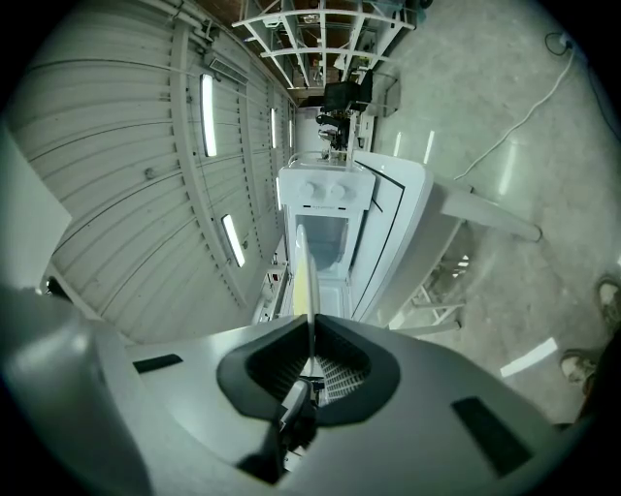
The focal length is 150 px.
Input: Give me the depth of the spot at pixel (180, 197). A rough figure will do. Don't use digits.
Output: One hundred fifty-seven centimetres.
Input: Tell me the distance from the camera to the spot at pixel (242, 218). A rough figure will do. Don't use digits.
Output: Three hundred twenty-six centimetres.
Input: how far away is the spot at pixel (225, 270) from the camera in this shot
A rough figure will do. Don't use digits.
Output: Two hundred sixty-seven centimetres.
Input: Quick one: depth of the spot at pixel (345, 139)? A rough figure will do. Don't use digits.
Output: Two hundred sixty-nine centimetres.
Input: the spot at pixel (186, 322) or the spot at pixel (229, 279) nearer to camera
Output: The spot at pixel (186, 322).
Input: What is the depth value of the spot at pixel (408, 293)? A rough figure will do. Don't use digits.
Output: Forty-three centimetres.
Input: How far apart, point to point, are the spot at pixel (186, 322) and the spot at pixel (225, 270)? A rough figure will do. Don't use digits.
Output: One hundred twenty centimetres.
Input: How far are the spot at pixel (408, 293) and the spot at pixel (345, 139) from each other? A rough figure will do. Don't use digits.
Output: Three hundred thirty-three centimetres.
